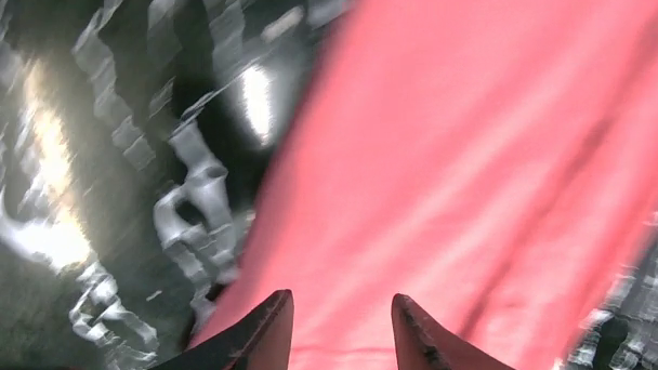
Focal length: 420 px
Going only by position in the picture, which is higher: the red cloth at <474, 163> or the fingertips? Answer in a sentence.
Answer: In the picture, the red cloth at <474, 163> appears higher than the fingertips.
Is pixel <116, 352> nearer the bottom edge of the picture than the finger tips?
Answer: Yes.
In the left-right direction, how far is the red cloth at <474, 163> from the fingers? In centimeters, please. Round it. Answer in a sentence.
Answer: The sideways correction needed to align the end effector with the red cloth at <474, 163> is 7 centimeters to the right.
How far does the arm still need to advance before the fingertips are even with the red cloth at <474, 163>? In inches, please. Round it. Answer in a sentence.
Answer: Measured along the approach axis, the fingertips are short of the red cloth at <474, 163> by 4 inches.
